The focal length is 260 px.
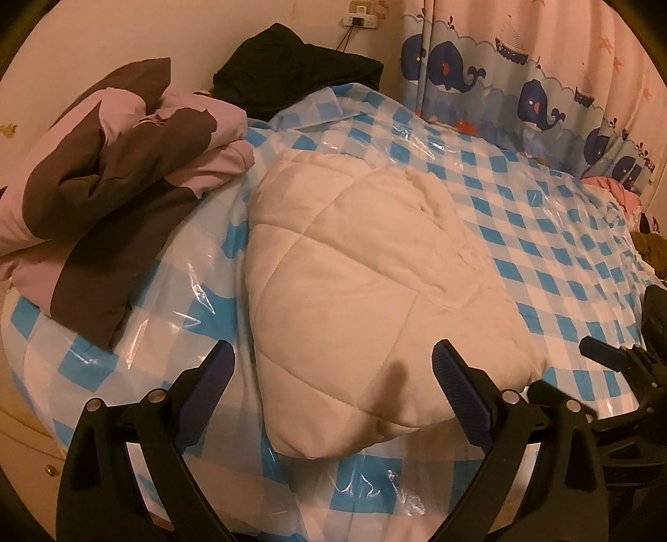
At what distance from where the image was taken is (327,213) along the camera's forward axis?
211 millimetres

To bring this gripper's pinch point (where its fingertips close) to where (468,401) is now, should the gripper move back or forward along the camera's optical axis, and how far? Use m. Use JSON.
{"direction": "back", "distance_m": 0.055}

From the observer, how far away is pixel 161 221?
0.722 ft

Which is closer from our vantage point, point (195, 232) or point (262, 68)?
point (195, 232)

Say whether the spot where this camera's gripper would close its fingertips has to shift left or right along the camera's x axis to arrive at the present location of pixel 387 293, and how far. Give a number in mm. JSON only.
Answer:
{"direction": "right", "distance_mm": 39}

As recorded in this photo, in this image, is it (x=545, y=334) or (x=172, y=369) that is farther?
(x=545, y=334)

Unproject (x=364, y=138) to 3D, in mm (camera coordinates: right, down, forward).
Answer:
(85, -343, 587)

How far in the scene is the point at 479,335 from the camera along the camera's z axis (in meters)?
0.158

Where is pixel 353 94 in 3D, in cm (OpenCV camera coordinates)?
(6.5, -52.0, 61.5)

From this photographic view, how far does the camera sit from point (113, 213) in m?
0.163

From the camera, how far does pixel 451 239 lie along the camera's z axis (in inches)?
9.17

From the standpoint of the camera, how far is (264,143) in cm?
42.3

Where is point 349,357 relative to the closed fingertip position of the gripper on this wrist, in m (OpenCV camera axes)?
(0.011, 0.012, 0.014)

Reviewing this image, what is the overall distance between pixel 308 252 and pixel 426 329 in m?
0.100

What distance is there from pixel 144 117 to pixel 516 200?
2.720 feet

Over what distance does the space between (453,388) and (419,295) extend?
0.097 metres

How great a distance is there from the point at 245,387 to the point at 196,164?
0.241 m

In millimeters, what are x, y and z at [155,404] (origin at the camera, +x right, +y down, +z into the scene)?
(-57, 42, 62)

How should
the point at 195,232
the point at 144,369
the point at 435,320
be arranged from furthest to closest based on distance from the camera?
the point at 195,232 > the point at 144,369 > the point at 435,320

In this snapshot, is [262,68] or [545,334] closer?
[545,334]

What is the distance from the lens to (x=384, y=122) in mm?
639

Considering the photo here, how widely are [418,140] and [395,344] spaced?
68.9 cm

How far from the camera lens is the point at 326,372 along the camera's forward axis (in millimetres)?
142

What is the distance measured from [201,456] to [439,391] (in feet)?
0.632

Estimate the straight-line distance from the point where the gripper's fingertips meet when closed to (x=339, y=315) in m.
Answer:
0.029

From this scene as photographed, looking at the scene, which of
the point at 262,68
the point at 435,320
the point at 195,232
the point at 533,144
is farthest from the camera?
the point at 533,144

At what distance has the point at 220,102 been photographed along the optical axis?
29.5 centimetres
